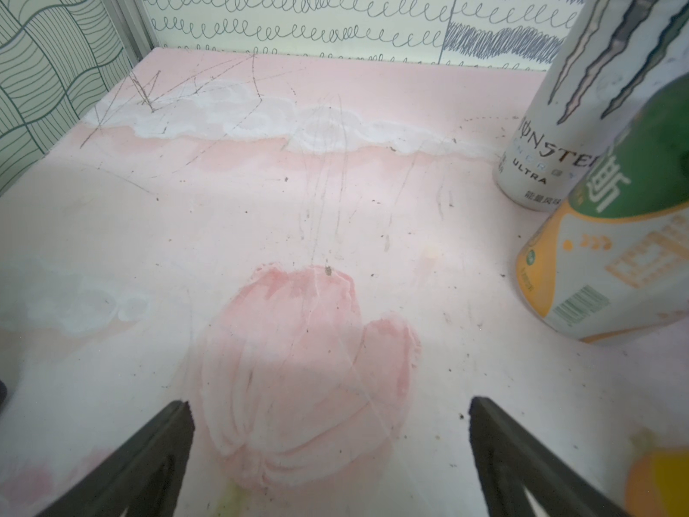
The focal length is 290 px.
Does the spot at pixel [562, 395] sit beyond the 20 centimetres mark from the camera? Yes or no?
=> no
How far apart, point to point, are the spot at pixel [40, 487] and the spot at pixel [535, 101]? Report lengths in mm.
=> The spot at pixel [535, 101] lies at a distance from the spot at pixel [40, 487] of about 316 millimetres.
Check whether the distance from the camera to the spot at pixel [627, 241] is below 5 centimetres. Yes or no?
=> no
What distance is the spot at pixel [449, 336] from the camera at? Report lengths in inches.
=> The range from the camera to the spot at pixel [449, 336] is 6.4 inches.
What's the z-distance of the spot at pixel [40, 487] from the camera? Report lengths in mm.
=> The camera sees the spot at pixel [40, 487] at a depth of 117 millimetres.
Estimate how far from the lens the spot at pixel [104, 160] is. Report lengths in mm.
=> The spot at pixel [104, 160] lies at roughly 229 millimetres from the camera.
